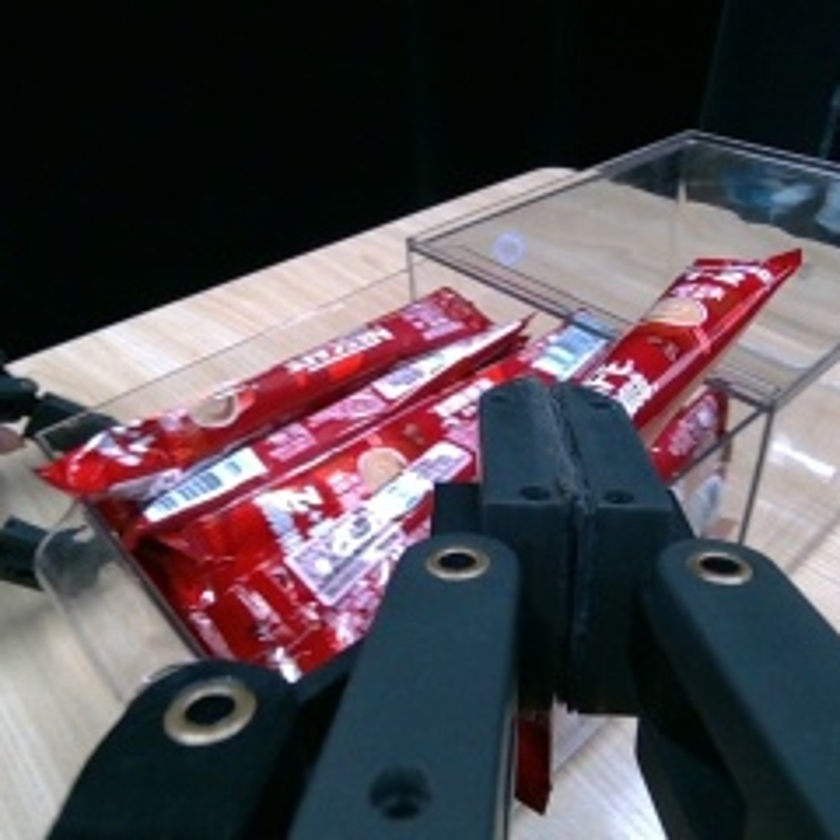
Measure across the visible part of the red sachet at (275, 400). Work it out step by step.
Real span ≈ 14.2 cm
Opposite edges: (67, 489), (482, 313)
Apparent span = √((482 − 67)² + (489 − 313)²) = 451 px
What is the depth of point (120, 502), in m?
0.21
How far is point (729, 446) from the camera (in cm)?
21.1
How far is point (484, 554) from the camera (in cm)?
7.4
